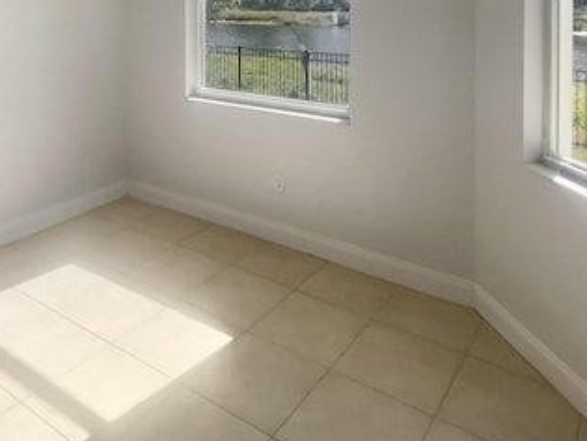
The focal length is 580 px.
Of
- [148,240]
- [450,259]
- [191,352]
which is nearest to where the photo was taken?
[191,352]

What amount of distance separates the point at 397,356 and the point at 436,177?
3.34 feet

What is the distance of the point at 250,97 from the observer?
402 centimetres

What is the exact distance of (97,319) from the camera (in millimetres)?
3018

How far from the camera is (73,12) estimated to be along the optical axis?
3.89 meters

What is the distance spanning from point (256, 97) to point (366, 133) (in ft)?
3.18

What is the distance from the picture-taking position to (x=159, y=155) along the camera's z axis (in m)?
4.46

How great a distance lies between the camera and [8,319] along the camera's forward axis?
298 cm

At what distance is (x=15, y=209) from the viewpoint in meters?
3.87

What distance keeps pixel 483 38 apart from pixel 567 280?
47.9 inches

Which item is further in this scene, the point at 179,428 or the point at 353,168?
the point at 353,168

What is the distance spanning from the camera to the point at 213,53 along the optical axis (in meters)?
4.14

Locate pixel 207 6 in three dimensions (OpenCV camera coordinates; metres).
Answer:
(-0.64, -1.60, 4.08)

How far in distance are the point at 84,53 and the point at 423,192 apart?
103 inches

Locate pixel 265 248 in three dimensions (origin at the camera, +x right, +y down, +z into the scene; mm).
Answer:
(-198, 172, 3910)

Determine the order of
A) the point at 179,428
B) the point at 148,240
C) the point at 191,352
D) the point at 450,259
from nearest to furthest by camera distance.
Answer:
the point at 179,428, the point at 191,352, the point at 450,259, the point at 148,240

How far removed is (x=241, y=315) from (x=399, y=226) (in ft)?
3.49

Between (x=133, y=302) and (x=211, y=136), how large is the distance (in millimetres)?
1449

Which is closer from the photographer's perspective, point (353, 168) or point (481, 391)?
point (481, 391)

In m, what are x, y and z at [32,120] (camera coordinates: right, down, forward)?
(-1.81, -0.70, 3.81)

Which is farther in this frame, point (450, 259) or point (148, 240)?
point (148, 240)

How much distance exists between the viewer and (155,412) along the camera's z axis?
2.39 m

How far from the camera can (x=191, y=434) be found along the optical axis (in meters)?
2.28
